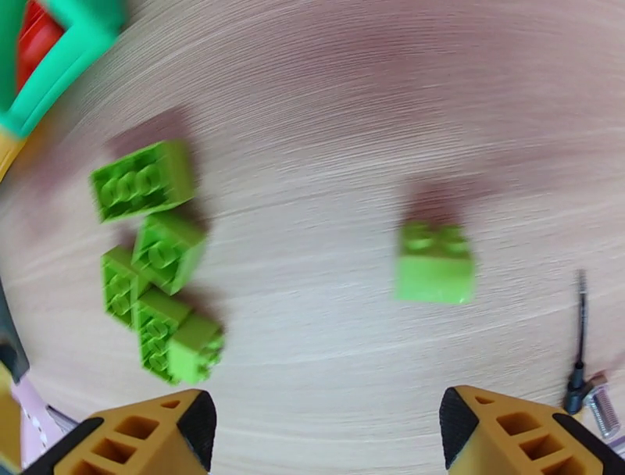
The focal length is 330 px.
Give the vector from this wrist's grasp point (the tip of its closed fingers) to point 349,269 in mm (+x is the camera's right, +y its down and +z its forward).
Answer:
(11, -38, 71)

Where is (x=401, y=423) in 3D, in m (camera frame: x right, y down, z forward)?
(0.053, 0.120, 0.195)

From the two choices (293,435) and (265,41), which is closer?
(265,41)

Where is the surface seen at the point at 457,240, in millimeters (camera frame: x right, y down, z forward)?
(54, -2, 123)

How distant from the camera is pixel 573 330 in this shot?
0.145 metres

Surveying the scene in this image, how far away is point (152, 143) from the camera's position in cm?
15.8

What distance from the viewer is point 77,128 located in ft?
0.542

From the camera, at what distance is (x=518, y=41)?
10.2cm

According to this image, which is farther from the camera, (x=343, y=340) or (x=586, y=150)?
(x=343, y=340)

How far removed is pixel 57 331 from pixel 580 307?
0.479m

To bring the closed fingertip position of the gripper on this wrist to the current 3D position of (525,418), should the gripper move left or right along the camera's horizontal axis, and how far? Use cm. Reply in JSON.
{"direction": "right", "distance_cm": 5.1}

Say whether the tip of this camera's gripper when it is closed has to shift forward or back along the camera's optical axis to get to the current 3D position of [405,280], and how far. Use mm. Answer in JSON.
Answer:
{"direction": "forward", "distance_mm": 34}

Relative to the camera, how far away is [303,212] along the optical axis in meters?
0.155

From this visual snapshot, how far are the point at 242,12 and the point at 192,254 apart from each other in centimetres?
12.4

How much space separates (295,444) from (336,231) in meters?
0.183

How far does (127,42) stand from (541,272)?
0.265 metres

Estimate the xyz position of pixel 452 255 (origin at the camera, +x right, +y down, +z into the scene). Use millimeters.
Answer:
(49, 3, 118)

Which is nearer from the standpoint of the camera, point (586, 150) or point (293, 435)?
point (586, 150)

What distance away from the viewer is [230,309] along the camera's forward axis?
0.187 meters

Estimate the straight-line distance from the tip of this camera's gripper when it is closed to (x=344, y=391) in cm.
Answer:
11.2

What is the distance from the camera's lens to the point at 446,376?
6.83 inches

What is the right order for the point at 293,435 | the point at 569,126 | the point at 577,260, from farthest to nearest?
the point at 293,435 > the point at 577,260 > the point at 569,126

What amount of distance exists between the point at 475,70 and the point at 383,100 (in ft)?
0.145

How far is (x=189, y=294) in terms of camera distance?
19.0 cm

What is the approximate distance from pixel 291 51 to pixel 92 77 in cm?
14.1

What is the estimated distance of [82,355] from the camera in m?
0.269

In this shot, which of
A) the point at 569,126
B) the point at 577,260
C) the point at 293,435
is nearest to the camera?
the point at 569,126
